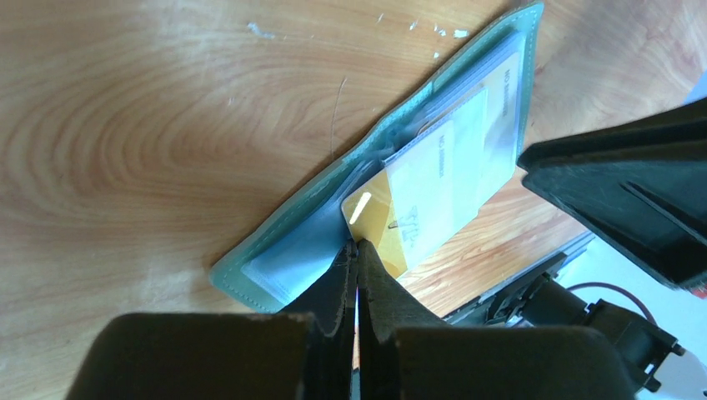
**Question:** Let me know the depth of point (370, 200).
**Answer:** The camera is 13.7 centimetres from point (370, 200).

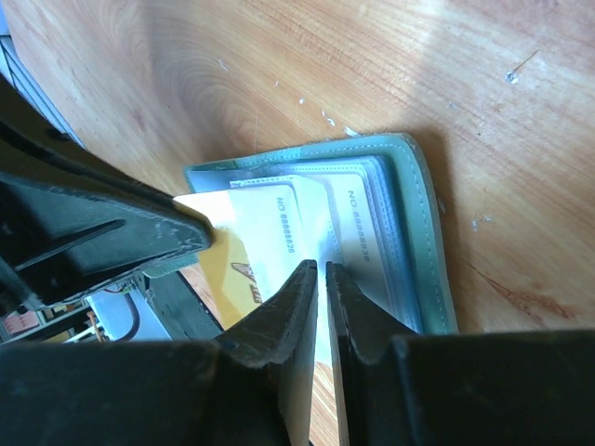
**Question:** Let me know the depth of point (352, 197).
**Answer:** The camera is 12.7 centimetres from point (352, 197).

